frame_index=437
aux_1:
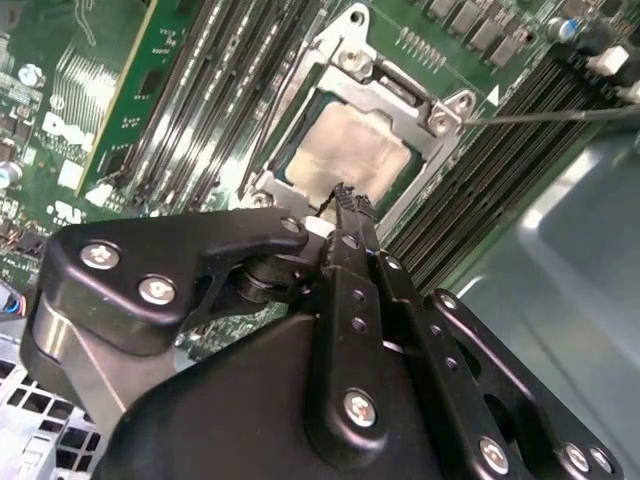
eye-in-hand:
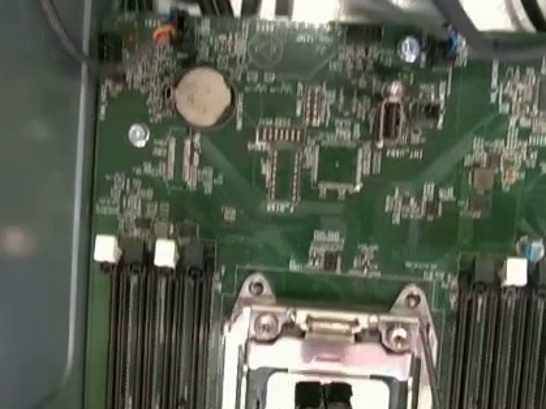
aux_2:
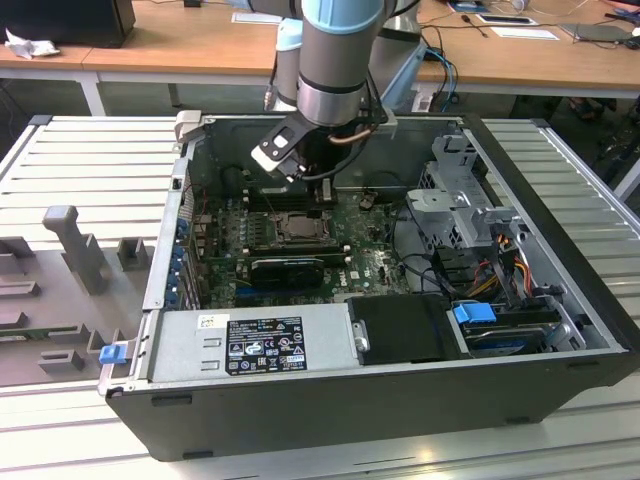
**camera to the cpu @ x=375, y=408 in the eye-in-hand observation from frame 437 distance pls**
Approximately 177 mm

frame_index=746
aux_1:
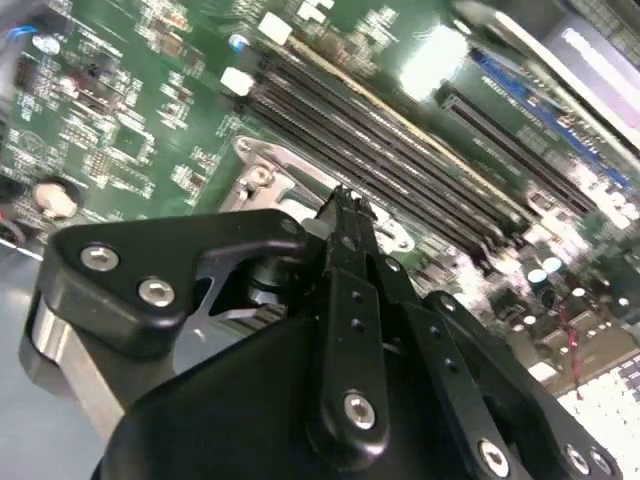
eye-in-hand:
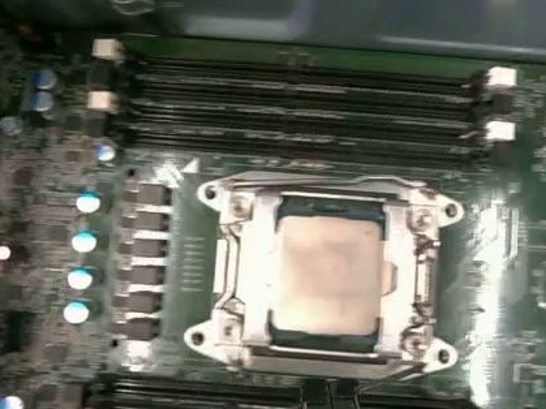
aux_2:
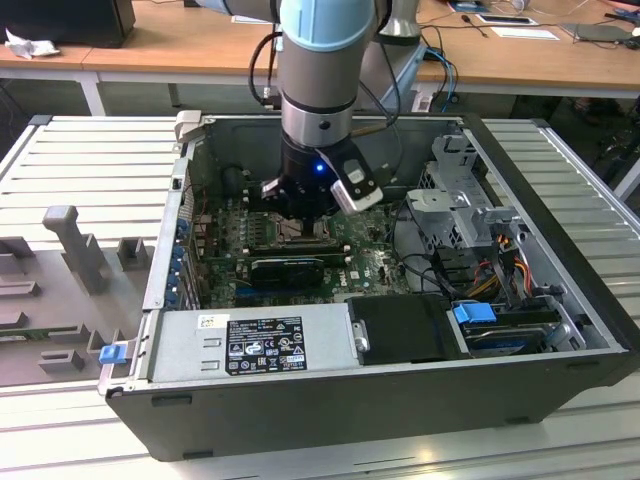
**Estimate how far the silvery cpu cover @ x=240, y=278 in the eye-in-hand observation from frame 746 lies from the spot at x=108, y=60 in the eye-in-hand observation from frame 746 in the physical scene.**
Approximately 95 mm

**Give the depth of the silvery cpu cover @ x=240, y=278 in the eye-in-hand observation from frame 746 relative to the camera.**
Approximately 196 mm

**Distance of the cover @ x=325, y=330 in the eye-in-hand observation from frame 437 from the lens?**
Approximately 180 mm

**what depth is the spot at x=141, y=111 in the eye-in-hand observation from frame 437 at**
Approximately 189 mm

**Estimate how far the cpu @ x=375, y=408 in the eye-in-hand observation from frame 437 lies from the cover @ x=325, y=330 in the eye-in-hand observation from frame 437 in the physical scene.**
Approximately 32 mm

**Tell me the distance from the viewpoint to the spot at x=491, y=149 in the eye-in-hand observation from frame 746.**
Approximately 189 mm

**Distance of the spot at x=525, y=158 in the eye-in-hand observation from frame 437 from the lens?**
Approximately 177 mm

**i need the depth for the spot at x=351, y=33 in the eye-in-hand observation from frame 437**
Approximately 180 mm

